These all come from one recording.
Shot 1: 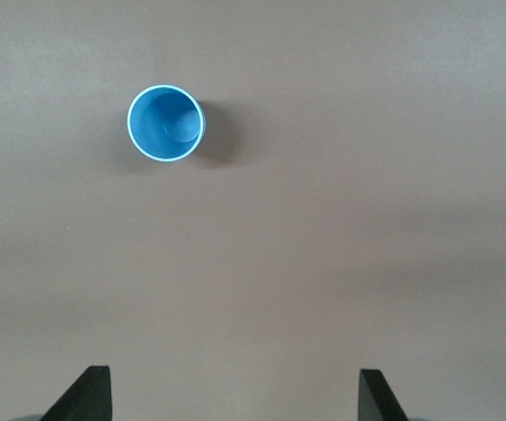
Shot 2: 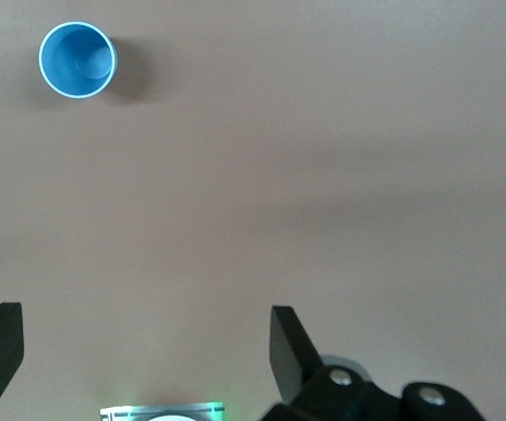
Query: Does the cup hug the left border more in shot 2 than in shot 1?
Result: yes
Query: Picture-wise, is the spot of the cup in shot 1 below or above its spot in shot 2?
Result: below
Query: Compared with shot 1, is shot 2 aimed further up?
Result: no
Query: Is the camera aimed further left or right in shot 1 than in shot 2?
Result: left
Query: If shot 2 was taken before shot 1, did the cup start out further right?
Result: no
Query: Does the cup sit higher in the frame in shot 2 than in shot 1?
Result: yes
